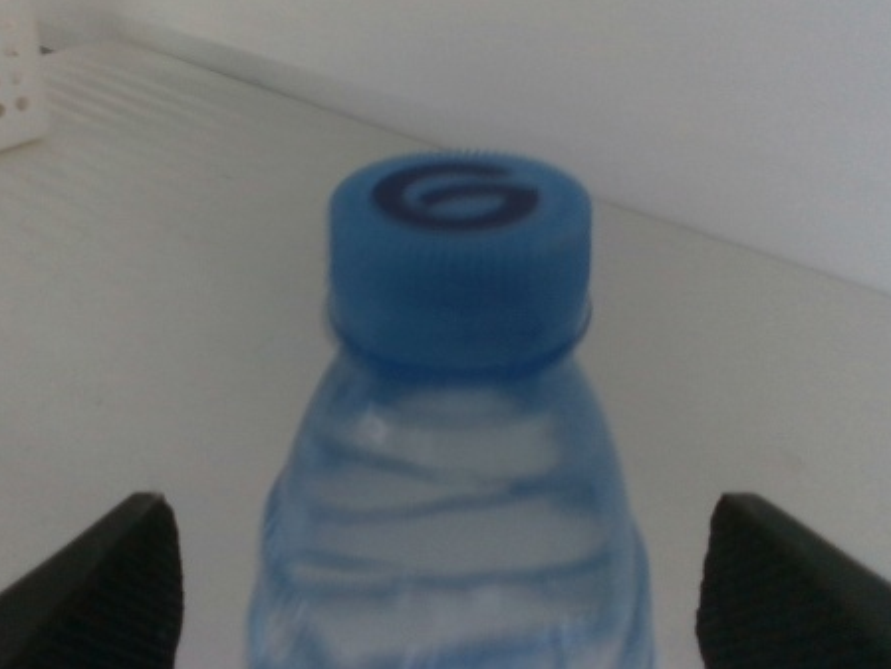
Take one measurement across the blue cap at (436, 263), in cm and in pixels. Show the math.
Actual span ≈ 12.2 cm
Endpoints: (330, 263), (588, 263)
Apparent span = 588 - 330 = 258 px
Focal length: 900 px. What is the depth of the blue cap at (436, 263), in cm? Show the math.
Depth = focal length · actual span / apparent span = 900 · 12.2 / 258 = 42.6 cm
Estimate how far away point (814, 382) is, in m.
0.353
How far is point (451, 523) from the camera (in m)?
0.289
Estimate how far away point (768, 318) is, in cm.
39.2
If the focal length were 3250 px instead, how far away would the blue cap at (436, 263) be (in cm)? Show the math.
Depth = focal length · actual span / apparent span = 3250 · 12.2 / 258 = 153.7 cm
